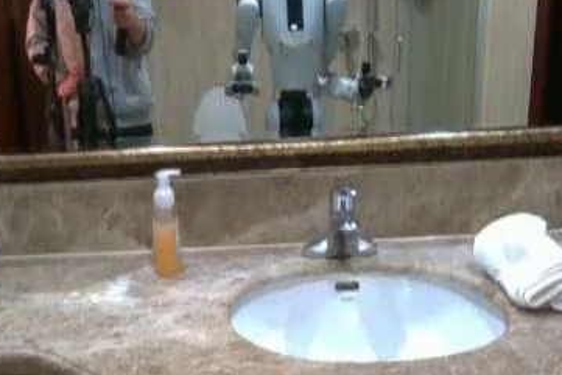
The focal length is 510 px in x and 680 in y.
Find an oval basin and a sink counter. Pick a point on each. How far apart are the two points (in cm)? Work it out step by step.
Oval basin: pixel (366, 315), depth ≈ 68.7 cm
Sink counter: pixel (119, 324), depth ≈ 67.9 cm
Difference in the image plane ≈ 33.4 cm
Depth difference = 68.7 − 67.9 = 0.8 cm
Distance = √(difference in the image plane² + depth difference²) = √(33.4² + 0.8²) = 33.4 cm
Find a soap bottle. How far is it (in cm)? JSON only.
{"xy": [167, 227], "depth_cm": 82.0}
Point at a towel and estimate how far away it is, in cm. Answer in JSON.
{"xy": [530, 262], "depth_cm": 68.5}
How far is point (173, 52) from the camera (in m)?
2.030
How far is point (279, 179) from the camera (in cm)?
90.1
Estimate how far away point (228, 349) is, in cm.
61.0
